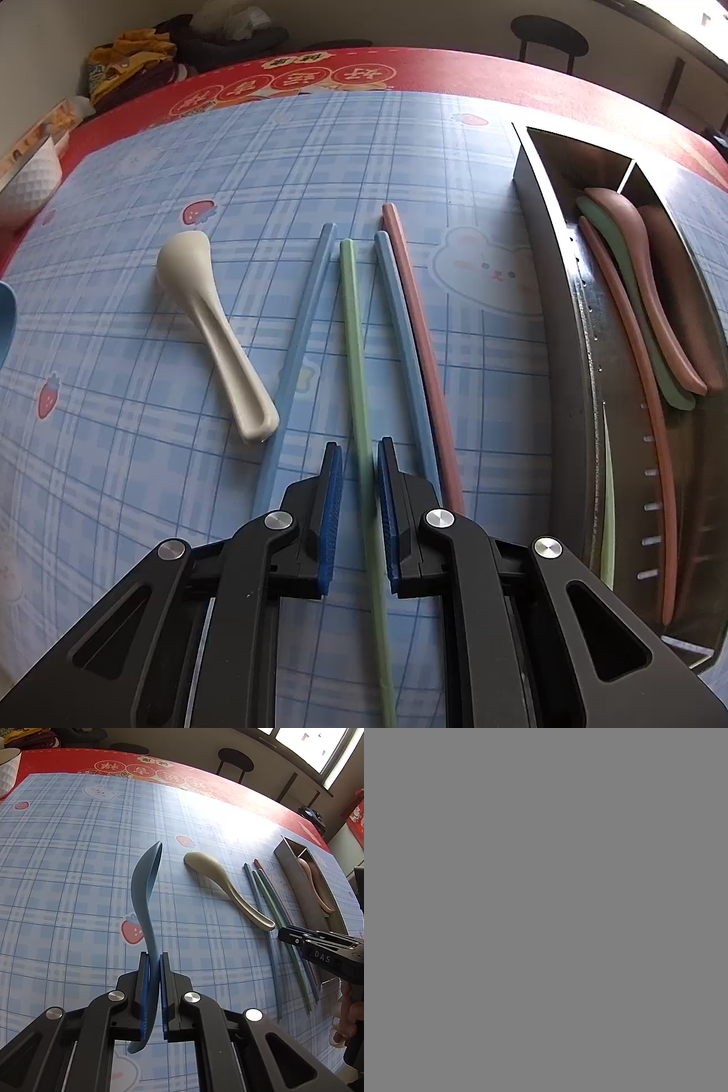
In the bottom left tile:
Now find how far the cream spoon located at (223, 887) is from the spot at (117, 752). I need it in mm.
494mm
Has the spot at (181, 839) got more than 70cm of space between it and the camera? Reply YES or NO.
NO
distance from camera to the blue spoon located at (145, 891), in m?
0.116m
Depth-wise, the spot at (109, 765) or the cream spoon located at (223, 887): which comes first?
The cream spoon located at (223, 887)
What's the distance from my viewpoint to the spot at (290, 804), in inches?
53.6in
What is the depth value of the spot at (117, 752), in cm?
41.3cm
